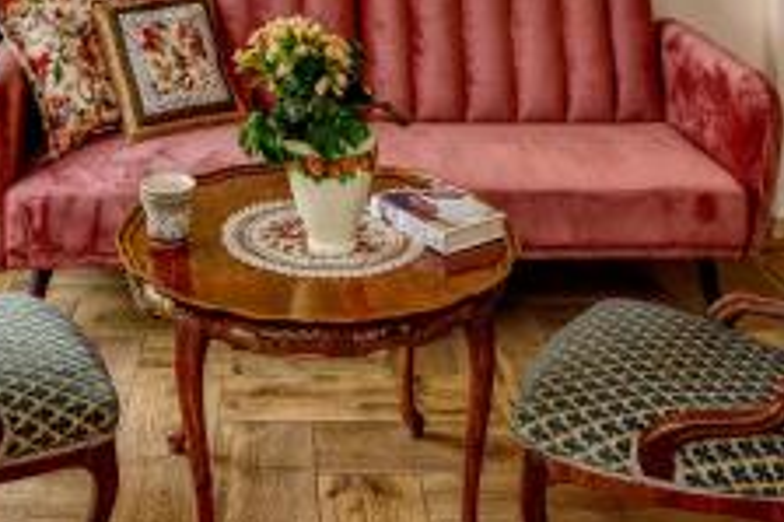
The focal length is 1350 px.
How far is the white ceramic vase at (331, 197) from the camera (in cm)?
235.7
